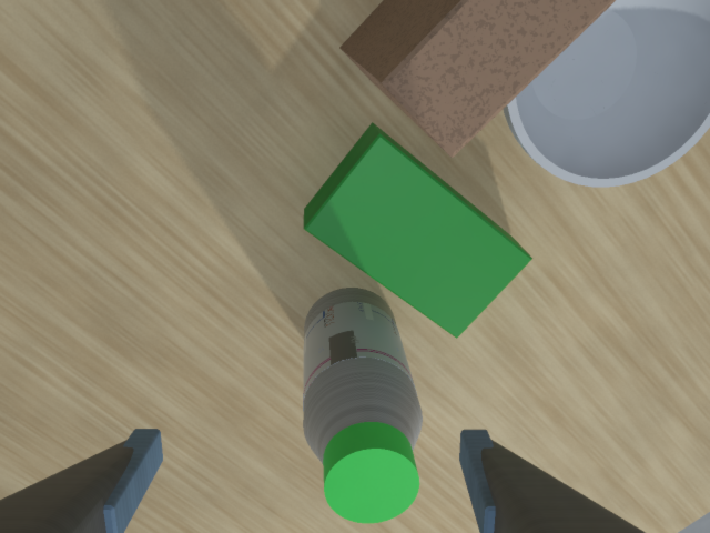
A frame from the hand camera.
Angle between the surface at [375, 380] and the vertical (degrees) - 23°
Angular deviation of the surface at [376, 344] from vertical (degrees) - 0°
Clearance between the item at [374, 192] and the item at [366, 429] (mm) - 12 mm
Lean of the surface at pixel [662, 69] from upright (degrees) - 44°
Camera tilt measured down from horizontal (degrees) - 67°
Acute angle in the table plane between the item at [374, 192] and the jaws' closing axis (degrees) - 39°
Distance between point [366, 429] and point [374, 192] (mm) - 88 mm
